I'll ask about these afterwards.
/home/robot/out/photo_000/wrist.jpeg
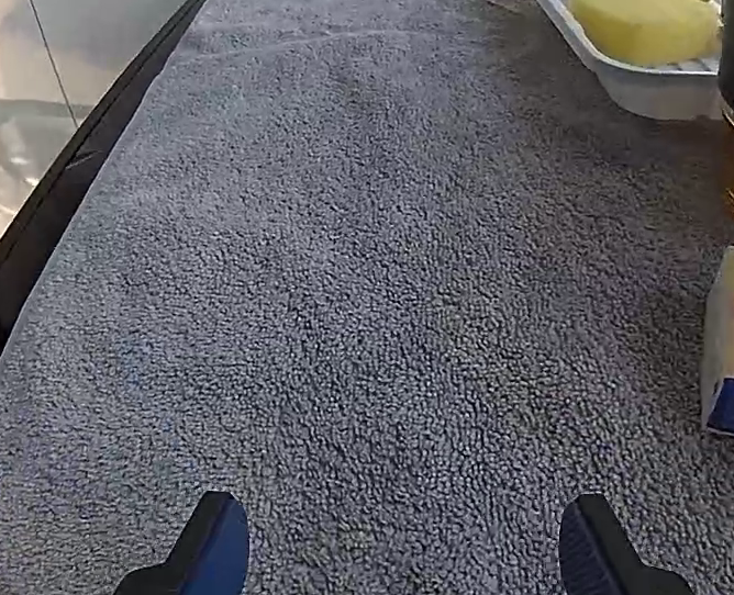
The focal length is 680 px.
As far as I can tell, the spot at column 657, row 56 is 29 centimetres from the camera.
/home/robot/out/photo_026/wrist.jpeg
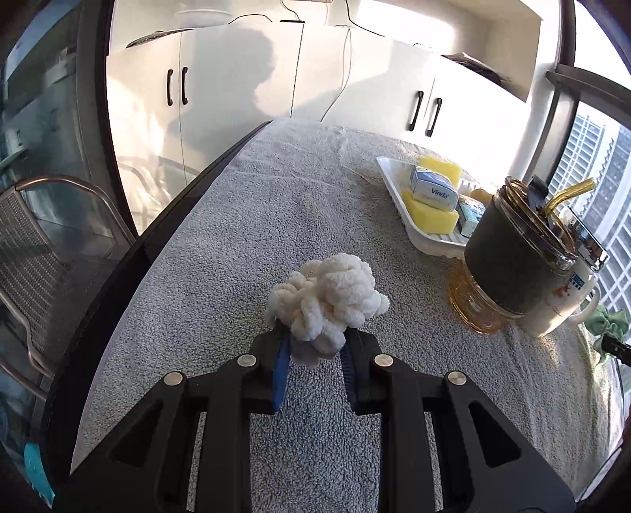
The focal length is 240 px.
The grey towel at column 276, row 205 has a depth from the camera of 25 centimetres.
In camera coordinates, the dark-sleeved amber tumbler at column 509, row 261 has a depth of 12 centimetres.
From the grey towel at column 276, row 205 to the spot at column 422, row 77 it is 61 centimetres.
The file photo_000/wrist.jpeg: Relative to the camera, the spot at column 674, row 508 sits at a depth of 14 centimetres.
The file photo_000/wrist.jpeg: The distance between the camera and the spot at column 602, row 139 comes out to 25 centimetres.
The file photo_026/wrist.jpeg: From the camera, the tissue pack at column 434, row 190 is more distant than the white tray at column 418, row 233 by 4 centimetres.
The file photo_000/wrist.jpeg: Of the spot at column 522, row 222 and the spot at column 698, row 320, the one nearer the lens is the spot at column 698, row 320.
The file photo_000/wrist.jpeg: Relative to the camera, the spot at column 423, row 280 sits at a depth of 21 centimetres.
